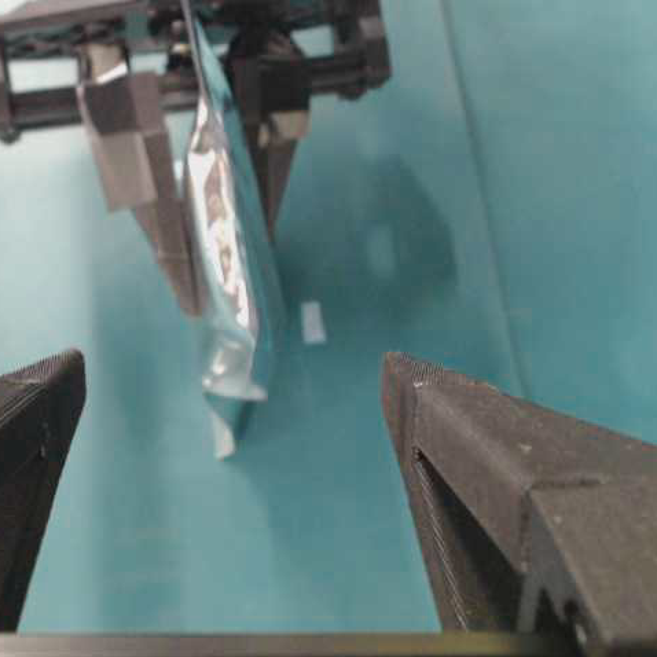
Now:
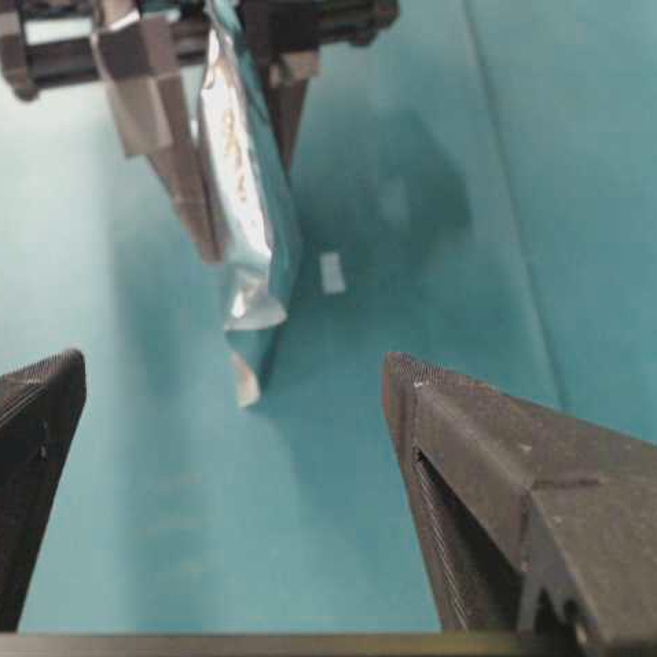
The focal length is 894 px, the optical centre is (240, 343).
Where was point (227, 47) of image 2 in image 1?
[215, 109]
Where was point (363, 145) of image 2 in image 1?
[347, 192]
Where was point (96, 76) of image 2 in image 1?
[80, 123]
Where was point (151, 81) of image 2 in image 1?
[138, 137]
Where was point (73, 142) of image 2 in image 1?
[54, 181]
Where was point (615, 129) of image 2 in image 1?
[598, 185]
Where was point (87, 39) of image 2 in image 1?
[73, 89]
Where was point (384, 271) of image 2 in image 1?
[365, 322]
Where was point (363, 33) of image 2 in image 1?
[353, 88]
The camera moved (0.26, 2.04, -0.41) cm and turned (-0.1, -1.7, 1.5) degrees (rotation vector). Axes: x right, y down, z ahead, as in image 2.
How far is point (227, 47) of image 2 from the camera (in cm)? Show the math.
Match in image 1: (215, 109)
Lens distortion: small
Corrected for the turn = (215, 109) rotated by (0.1, 1.7, -1.5) degrees = (235, 108)
Shift in y = 108 - 47 = 61 px
Pixels from centre = 108 - 343 = -235 px
Depth = (focal length · move down - pixels from centre · move ahead) / shift = (894 · 2.04 - (-235) · (-0.41)) / 61 = (1823.76 - 96.35) / 61 = 1727.41 / 61 = 28.3 cm
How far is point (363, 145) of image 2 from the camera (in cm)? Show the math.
Match in image 1: (347, 192)
Lens distortion: small
Corrected for the turn = (347, 192) rotated by (0.1, 1.7, -1.5) degrees = (370, 187)
Shift in y = 187 - 145 = 42 px
Pixels from centre = 187 - 343 = -156 px
Depth = (focal length · move down - pixels from centre · move ahead) / shift = (894 · 2.04 - (-156) · (-0.41)) / 42 = (1823.76 - 63.96) / 42 = 1759.8 / 42 = 41.9 cm
